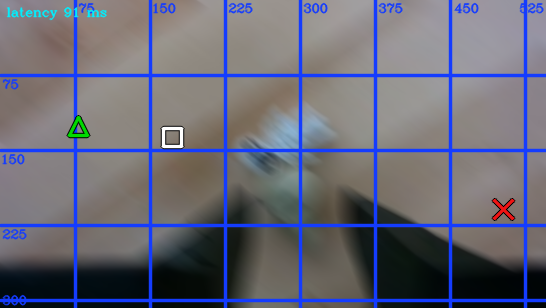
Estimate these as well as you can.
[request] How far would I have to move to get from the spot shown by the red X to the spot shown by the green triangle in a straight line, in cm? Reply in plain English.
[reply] It's about 18.6 cm.
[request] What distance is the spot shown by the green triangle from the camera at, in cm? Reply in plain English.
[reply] Looks like 11.8 cm.
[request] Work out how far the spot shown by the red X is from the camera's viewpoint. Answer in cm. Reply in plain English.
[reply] 11.7 cm.
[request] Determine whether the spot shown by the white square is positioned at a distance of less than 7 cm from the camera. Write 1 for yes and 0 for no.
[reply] 0
